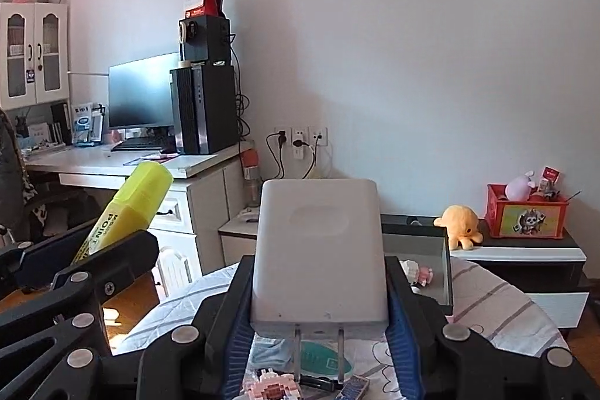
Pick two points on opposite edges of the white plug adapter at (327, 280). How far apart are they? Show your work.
True size ≈ 3.7 cm
Opposite edges: (253, 280), (385, 280)
Apparent size = 385 - 253 = 132 px
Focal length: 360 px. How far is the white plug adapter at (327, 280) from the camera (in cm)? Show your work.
Distance = focal length × true size / apparent size = 360 × 3.7 / 132 = 10.1 cm
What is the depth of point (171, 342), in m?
0.070
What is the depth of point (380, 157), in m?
1.574
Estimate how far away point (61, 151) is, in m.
1.854
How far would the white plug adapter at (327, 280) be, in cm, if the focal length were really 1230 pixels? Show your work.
Distance = focal length × true size / apparent size = 1230 × 3.7 / 132 = 34.5 cm
